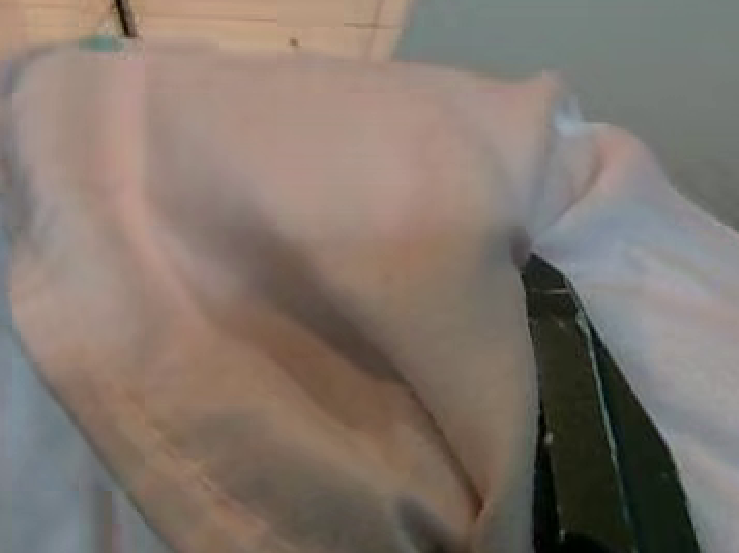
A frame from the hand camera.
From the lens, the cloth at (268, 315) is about 9.0cm away.
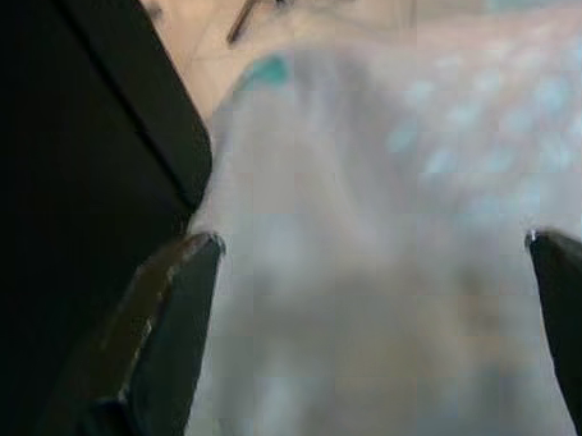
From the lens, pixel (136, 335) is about 7.8cm away.
